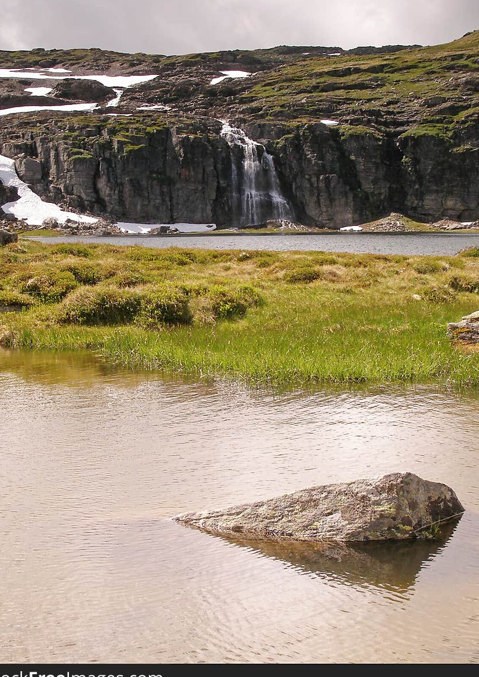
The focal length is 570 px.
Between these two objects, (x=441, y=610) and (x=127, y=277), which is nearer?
(x=441, y=610)

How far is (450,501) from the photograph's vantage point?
664cm

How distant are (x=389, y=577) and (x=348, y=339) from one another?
42.4 feet

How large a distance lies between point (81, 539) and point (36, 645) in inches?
69.8

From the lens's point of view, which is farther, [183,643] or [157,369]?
[157,369]

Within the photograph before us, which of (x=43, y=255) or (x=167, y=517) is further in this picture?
(x=43, y=255)

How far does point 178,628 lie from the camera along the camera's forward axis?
4691 mm

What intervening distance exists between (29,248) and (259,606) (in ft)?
117

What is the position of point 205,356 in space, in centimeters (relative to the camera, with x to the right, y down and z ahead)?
(-96, 50, 1625)

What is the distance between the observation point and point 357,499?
6259 mm

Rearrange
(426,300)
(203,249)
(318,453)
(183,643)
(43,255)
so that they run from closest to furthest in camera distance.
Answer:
(183,643) < (318,453) < (426,300) < (43,255) < (203,249)

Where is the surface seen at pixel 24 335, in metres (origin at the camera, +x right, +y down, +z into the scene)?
(-7.83, -0.12, 20.72)

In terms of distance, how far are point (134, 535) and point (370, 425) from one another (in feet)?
18.5

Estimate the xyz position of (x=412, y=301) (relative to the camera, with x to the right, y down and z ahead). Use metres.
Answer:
(8.02, -1.70, 26.54)

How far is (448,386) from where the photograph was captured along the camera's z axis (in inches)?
545

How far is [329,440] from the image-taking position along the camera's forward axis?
9.71 metres

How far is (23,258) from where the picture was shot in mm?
32042

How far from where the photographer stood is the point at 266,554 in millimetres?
5908

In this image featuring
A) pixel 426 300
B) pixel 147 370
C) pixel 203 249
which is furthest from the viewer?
pixel 203 249

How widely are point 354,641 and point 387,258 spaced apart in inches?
1493

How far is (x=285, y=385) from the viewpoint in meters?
14.0

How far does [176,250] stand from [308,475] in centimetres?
3281

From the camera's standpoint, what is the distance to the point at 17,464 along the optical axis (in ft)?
28.4
